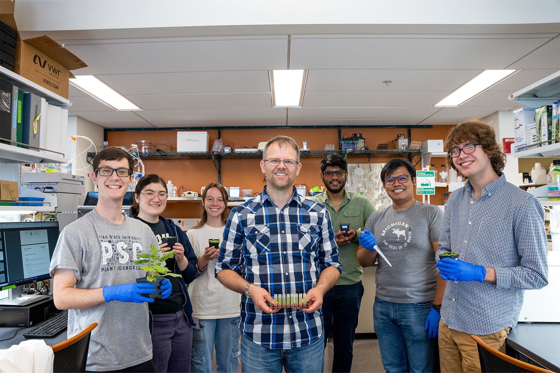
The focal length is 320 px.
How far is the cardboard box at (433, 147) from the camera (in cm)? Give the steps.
Edge pixels: (421, 147), (443, 145)
Actual size ≈ 32.9 cm
Apparent size = √((443 - 421)² + (147 - 145)²) = 22 px
Depth = focal length × actual size / apparent size = 320 × 32.9 / 22 = 478.5 cm
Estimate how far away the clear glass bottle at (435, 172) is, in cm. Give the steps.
Edge pixels: (430, 165), (438, 181)
Actual size ≈ 29.0 cm
Apparent size = √((438 - 430)² + (181 - 165)²) = 18 px
Depth = focal length × actual size / apparent size = 320 × 29.0 / 18 = 515.6 cm
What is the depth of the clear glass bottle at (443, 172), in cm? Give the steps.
Edge pixels: (443, 164), (443, 182)
Actual size ≈ 28.9 cm
Apparent size = 182 - 164 = 18 px
Depth = focal length × actual size / apparent size = 320 × 28.9 / 18 = 513.8 cm
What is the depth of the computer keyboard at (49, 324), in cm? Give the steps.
Edge pixels: (24, 336), (67, 312)
Actual size ≈ 25.1 cm
Apparent size = √((67 - 24)² + (336 - 312)²) = 49 px
Depth = focal length × actual size / apparent size = 320 × 25.1 / 49 = 163.9 cm
